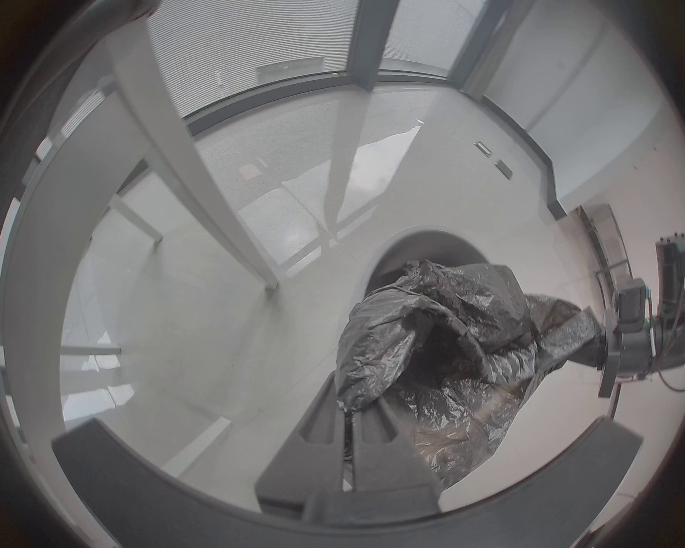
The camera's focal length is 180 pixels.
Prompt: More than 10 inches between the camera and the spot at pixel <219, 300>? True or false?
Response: True.

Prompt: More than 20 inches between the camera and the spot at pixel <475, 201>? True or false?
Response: True.

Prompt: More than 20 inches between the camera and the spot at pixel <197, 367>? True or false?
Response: False.

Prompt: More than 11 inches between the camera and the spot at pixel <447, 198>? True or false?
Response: True.

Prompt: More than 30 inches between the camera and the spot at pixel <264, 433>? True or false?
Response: False.

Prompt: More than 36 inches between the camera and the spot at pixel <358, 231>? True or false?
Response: False.

